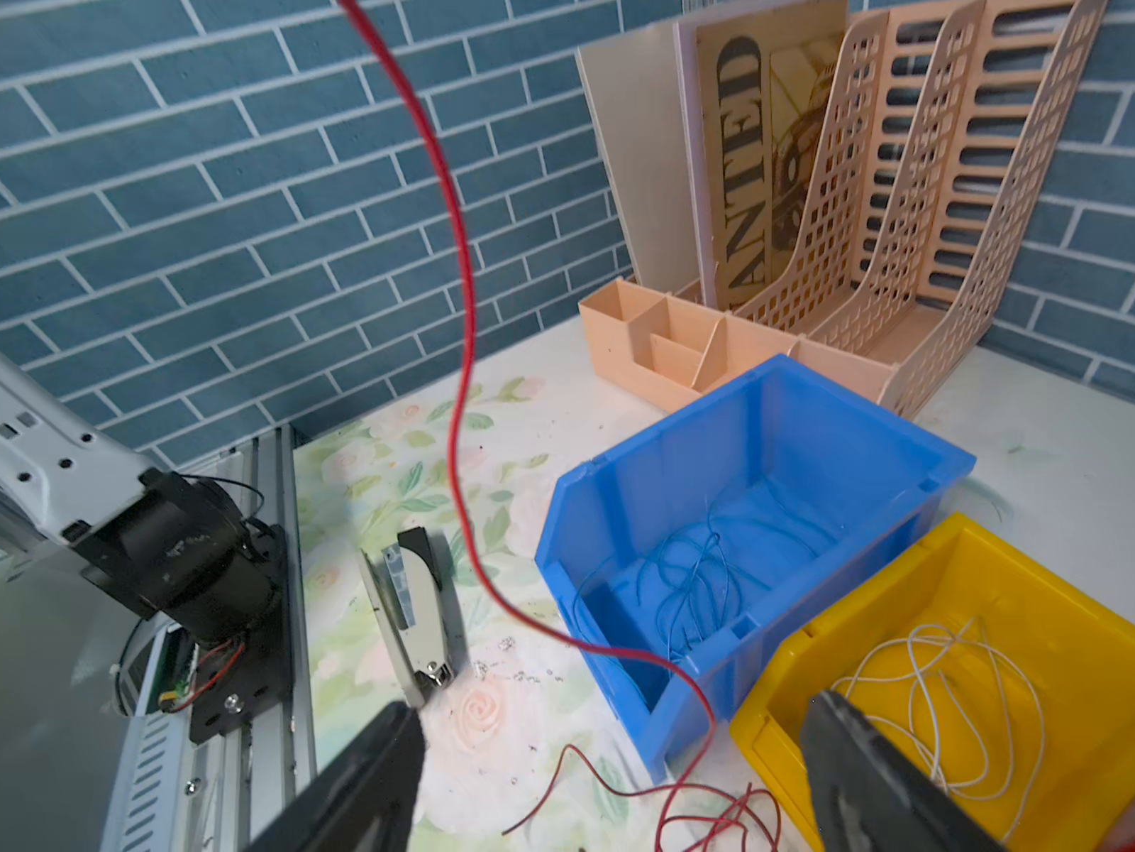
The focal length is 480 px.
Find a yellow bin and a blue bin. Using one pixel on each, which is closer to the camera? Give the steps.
Yellow bin: pixel (1125, 696), depth ≈ 24.1 cm
Blue bin: pixel (737, 516), depth ≈ 41.3 cm
Compare the depths: 24.1 < 41.3
Answer: yellow bin
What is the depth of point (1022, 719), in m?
0.278
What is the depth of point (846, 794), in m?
0.076
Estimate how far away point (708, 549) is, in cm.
39.5
